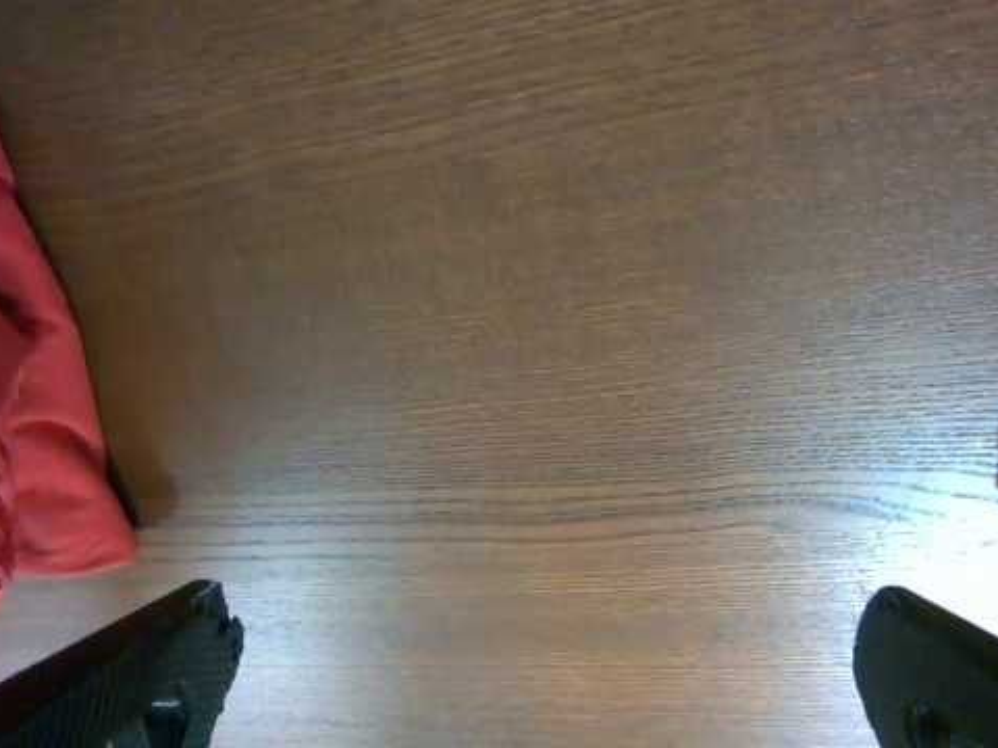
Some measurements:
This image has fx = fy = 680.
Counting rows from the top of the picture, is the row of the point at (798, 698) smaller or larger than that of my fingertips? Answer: larger
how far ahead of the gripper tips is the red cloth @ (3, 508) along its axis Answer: around 17.3cm
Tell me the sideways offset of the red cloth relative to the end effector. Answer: left by 24.4cm
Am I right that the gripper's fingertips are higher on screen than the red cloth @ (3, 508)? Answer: no
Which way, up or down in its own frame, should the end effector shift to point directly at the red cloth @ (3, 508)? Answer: down
